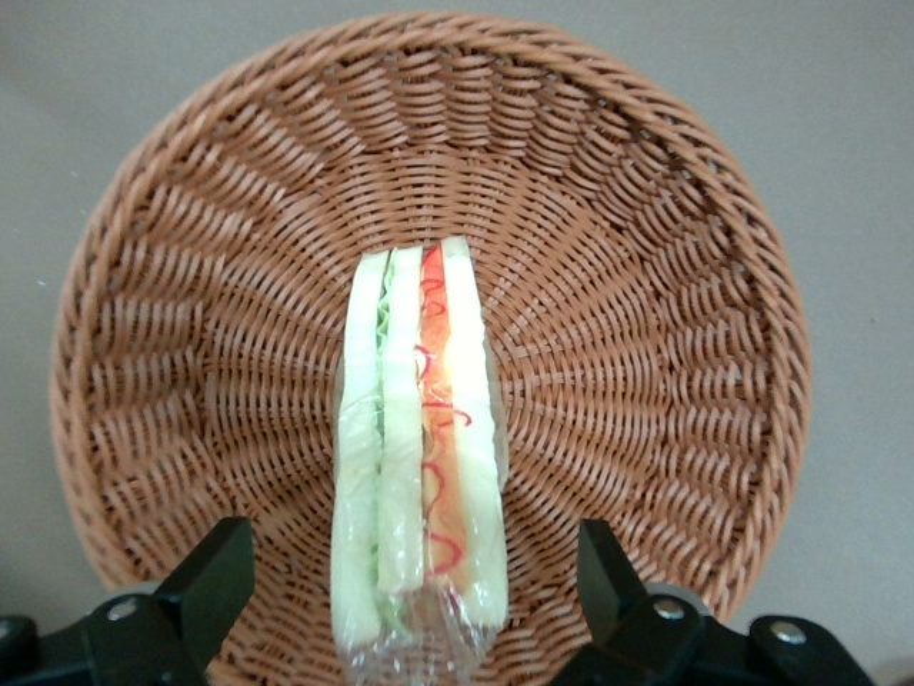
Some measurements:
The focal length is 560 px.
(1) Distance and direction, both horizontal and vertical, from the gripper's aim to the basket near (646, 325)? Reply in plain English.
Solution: It needs 99 millimetres right and 48 millimetres up.
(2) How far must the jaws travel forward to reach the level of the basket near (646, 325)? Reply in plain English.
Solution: Something like 102 millimetres.
